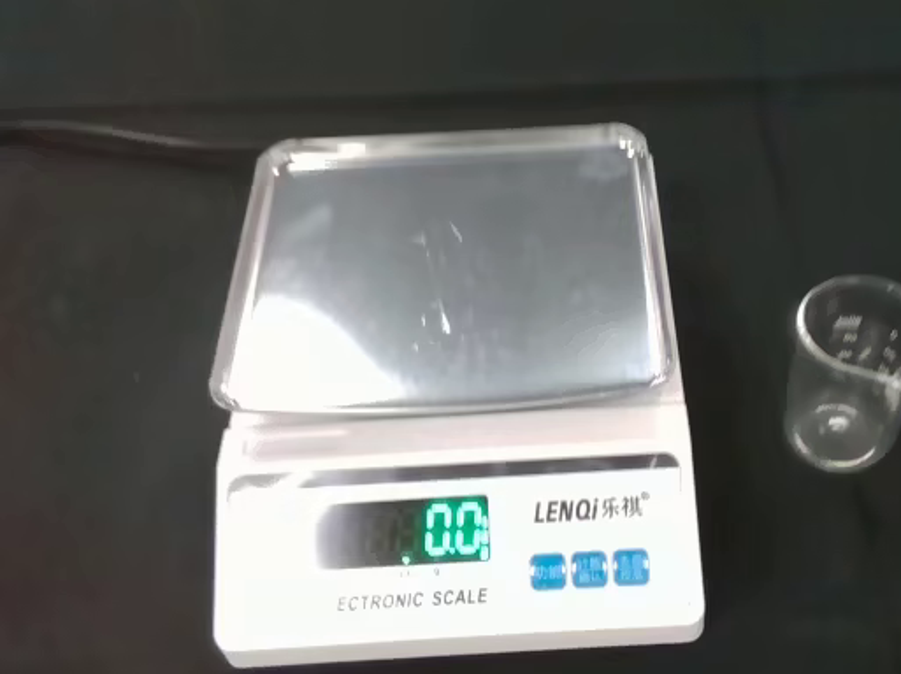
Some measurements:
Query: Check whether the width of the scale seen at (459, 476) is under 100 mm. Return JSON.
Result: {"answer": false}
